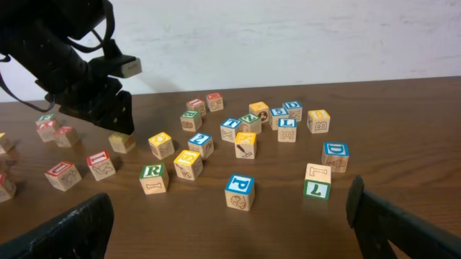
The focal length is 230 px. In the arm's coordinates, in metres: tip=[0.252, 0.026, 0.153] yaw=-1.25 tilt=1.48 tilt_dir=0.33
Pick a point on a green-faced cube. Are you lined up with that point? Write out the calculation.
Green-faced cube: at (316, 188)
Going straight down, the gripper lands: below the picture
Offset right in the picture: about 0.094 m
Offset up in the picture: about 0.149 m
Picture right, in the arm's axes = (cos(yaw), sin(yaw)) = (cos(-1.25), sin(-1.25)) = (0.315, -0.949)
Picture up, in the arm's axes = (-sin(yaw), cos(yaw)) = (0.949, 0.315)
Move = offset right * picture right + offset up * picture up = 0.094 * (0.315, -0.949) + 0.149 * (0.949, 0.315) = (0.171, -0.042) m
Goal = tip + move = (0.252, 0.026) + (0.171, -0.042) = (0.423, -0.016) m
Length of the move = sqrt(0.171^2 + (-0.042)^2) = 0.176 m
Lined up (within 0.02 m)? 0.176 >= 0.02, so no
